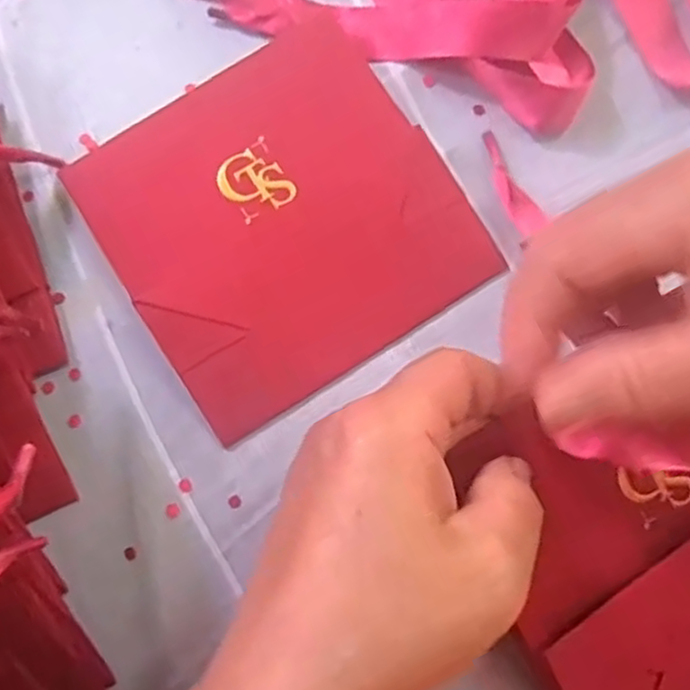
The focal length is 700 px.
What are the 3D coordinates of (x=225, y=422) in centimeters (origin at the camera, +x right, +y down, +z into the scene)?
(-4.8, 3.1, 27.8)

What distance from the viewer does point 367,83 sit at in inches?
12.05

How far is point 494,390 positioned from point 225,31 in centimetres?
21.8

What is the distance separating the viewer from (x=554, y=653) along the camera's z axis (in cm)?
22.9

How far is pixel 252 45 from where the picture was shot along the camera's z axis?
0.324 m

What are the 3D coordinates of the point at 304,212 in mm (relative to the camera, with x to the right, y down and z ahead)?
(-17, -56, 294)

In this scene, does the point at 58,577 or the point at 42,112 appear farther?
the point at 42,112

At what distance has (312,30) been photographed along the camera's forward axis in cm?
31.9

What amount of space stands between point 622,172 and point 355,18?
0.453ft

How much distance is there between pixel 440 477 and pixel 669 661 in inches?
4.85

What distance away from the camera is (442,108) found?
31.3 centimetres

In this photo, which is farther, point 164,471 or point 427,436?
point 164,471

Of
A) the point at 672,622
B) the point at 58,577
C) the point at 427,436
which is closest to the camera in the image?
the point at 427,436

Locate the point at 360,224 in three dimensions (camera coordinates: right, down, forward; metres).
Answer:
(0.007, -0.050, 0.293)

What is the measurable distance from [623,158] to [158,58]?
217 mm

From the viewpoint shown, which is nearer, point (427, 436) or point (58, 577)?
point (427, 436)

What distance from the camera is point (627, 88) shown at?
0.310 m

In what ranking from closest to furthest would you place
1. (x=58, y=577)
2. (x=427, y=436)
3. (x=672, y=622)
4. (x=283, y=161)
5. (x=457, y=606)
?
(x=457, y=606) → (x=427, y=436) → (x=672, y=622) → (x=58, y=577) → (x=283, y=161)

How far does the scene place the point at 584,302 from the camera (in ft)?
0.637

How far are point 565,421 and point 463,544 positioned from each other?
0.153ft

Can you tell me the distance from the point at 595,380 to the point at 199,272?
0.539ft

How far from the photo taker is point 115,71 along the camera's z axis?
330mm

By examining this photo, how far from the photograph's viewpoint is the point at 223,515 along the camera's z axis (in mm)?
274
